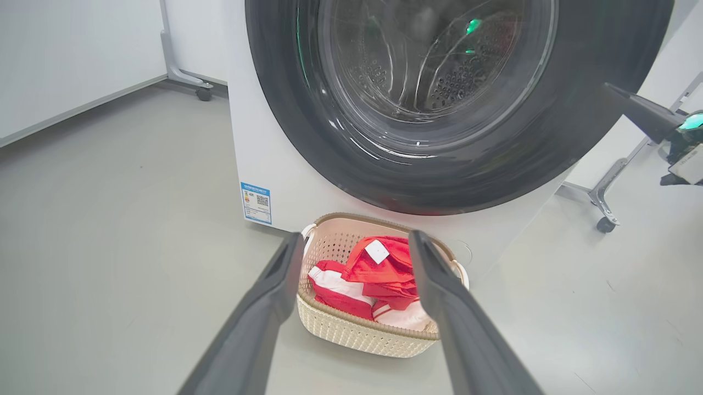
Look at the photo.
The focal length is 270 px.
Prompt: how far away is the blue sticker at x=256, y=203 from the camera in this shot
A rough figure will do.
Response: 63 centimetres

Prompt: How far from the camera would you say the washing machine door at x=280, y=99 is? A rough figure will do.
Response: 44 centimetres

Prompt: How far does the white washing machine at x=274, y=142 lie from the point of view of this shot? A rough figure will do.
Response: 52 centimetres

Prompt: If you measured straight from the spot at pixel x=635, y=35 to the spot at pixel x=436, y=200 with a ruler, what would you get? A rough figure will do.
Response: 31 centimetres

